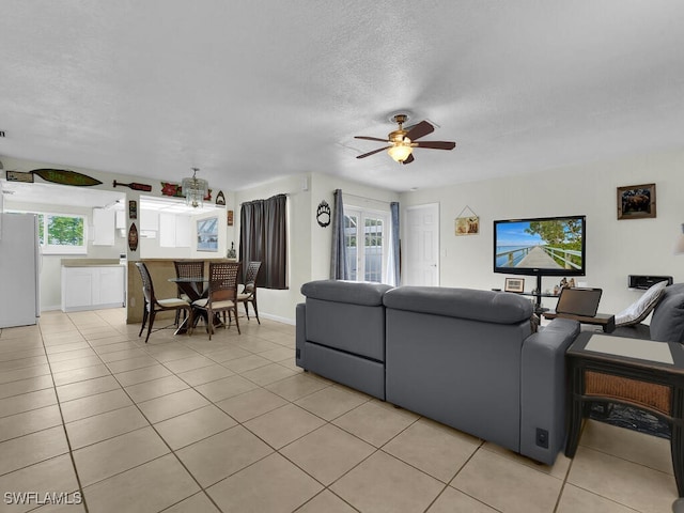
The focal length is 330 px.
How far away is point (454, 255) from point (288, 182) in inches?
125

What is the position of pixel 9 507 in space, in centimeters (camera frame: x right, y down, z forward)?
(-139, 105, 138)

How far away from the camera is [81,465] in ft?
5.40

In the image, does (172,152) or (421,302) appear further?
(172,152)

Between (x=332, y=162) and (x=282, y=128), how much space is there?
130 centimetres

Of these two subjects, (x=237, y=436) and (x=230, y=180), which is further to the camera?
(x=230, y=180)

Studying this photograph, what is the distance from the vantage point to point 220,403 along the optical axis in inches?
92.0

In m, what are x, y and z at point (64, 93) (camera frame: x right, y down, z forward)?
(-2.15, -1.26, 2.55)

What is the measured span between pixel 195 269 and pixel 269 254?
1178mm

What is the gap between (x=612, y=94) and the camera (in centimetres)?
259

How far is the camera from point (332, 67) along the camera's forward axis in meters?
2.23

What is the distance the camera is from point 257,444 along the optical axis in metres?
1.84

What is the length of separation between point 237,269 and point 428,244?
3617mm

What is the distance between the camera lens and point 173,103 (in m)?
2.74

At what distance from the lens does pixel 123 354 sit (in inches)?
138

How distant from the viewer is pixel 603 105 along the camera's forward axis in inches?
109

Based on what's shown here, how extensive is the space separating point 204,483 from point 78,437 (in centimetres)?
96

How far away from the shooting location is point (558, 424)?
163 centimetres

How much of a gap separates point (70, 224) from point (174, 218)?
2.14 meters

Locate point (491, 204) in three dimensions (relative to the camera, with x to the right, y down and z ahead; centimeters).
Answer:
(246, -86, 544)

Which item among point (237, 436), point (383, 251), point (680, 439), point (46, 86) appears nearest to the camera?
point (680, 439)

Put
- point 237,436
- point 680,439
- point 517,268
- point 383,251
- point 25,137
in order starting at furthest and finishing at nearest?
point 383,251
point 517,268
point 25,137
point 237,436
point 680,439

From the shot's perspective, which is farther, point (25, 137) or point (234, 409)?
point (25, 137)
